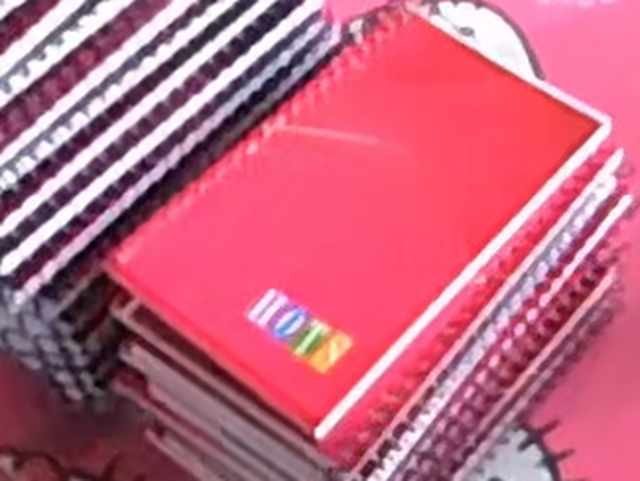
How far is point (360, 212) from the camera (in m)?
0.419
